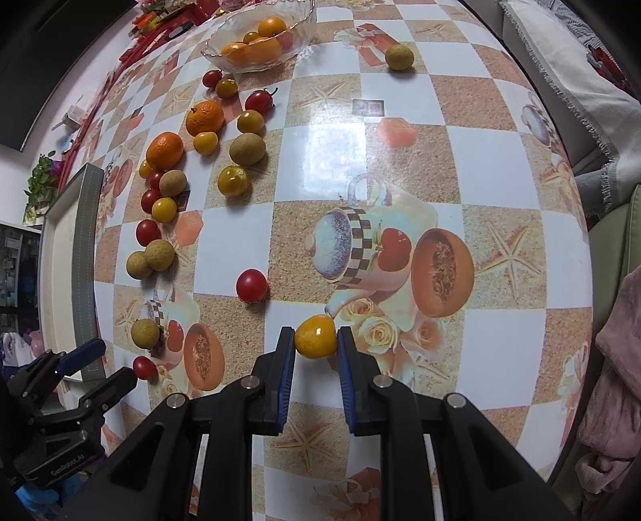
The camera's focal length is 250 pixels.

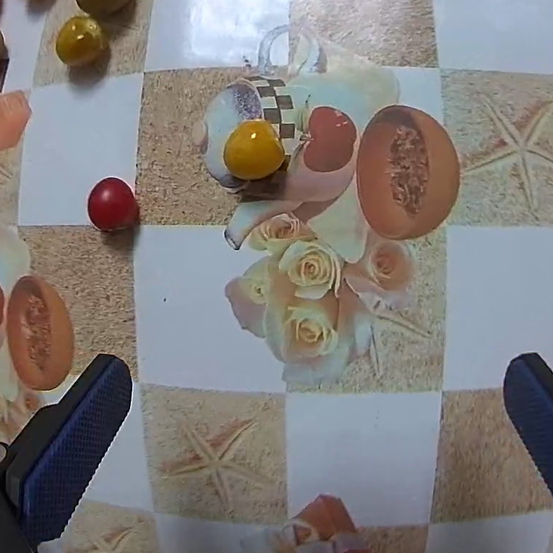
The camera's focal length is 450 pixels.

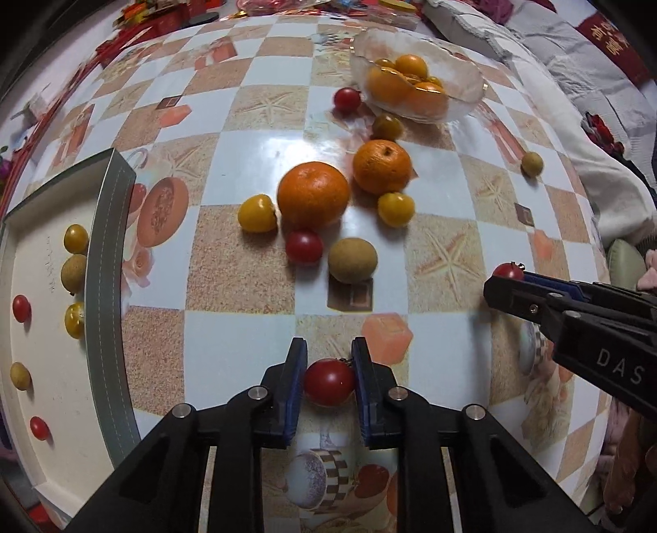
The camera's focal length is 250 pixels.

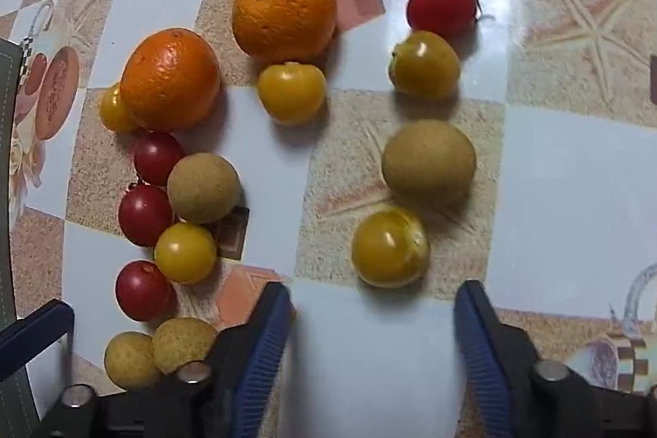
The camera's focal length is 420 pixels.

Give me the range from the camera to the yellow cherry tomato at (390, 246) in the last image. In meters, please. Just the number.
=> 0.112
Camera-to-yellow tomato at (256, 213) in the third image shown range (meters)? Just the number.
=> 0.126
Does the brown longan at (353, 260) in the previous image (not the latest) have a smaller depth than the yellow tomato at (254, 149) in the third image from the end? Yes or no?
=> Yes
